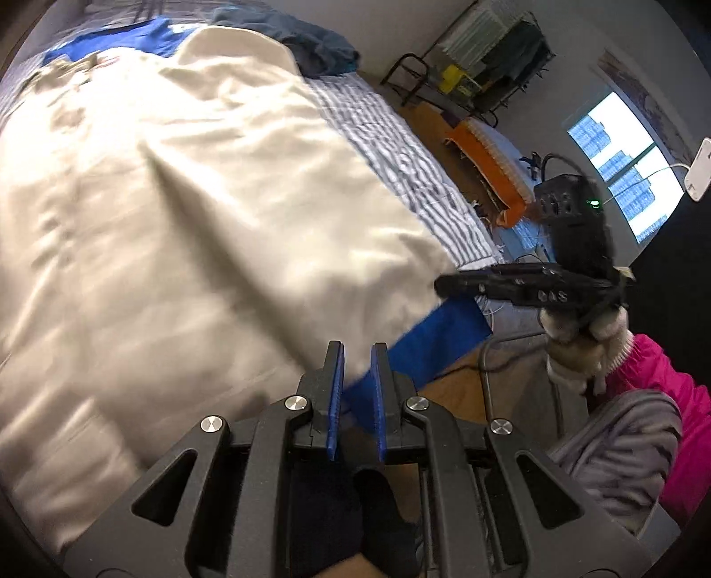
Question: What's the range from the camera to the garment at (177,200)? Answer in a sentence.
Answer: Along the camera's viewing axis, the garment at (177,200) is 16.6 cm out.

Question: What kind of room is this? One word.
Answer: Bedroom.

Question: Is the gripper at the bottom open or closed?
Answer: The gripper is open, with a gap between its jaws.

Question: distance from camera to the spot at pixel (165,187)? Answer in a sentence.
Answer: Along the camera's viewing axis, the spot at pixel (165,187) is 16.5 cm out.

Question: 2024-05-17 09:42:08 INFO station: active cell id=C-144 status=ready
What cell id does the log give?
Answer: The log gives the cell id as C-144.

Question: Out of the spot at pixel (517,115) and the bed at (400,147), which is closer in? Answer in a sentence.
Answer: Between the spot at pixel (517,115) and the bed at (400,147), the one more in the foreground is the bed at (400,147).

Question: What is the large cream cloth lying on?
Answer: The cream cloth is lying on a bed with striped bedding.

